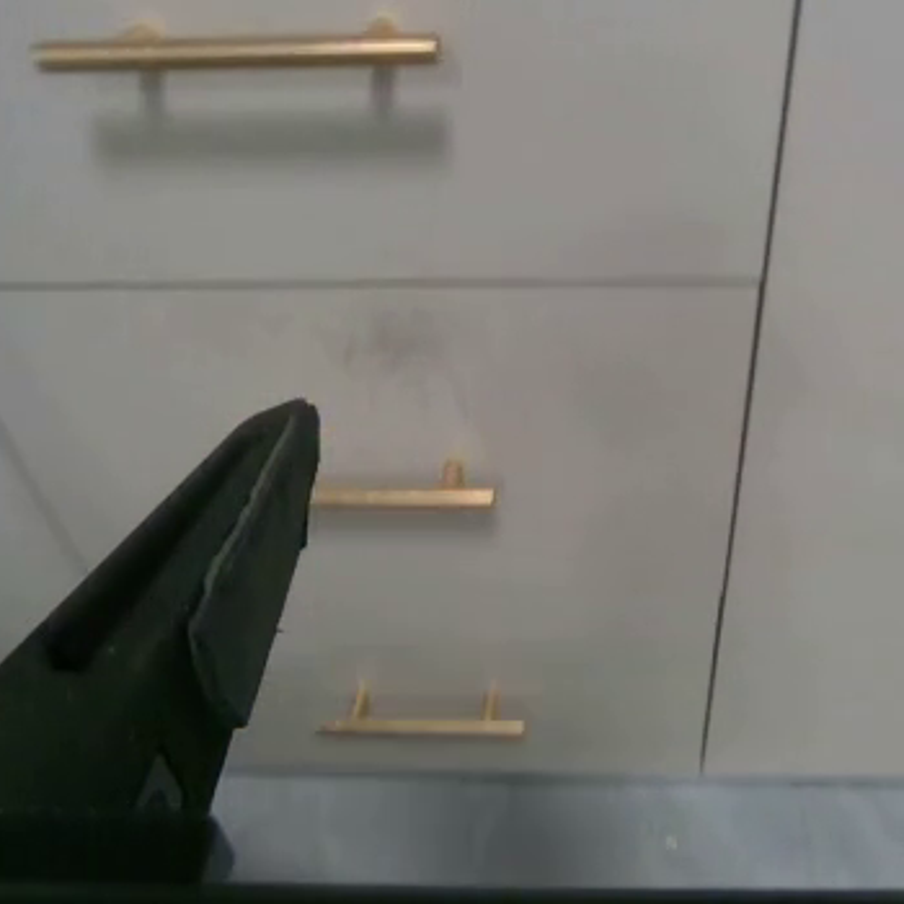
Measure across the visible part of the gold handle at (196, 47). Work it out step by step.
True size ≈ 15.2 cm
Opposite edges: (32, 51), (440, 42)
Apparent size = √((440 − 32)² + (51 − 42)²) = 408 px
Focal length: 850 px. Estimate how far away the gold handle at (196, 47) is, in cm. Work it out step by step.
Distance from the camera = focal length × true size ÷ apparent size = 850 × 15.2 ÷ 408 = 31.7 cm
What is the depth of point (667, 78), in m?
0.335
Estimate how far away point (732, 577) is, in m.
0.544
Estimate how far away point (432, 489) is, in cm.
47.5
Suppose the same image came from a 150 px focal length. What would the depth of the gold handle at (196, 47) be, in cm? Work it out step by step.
Distance from the camera = focal length × true size ÷ apparent size = 150 × 15.2 ÷ 408 = 5.6 cm
